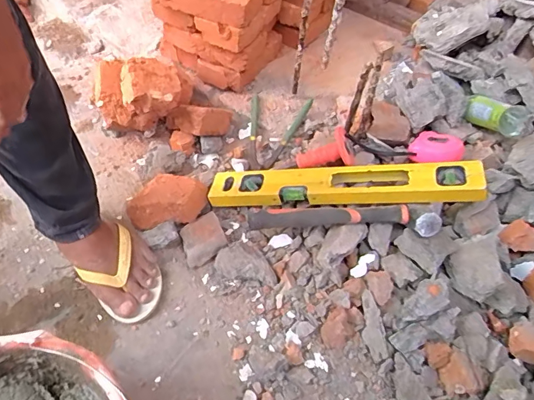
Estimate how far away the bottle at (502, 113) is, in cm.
79.5
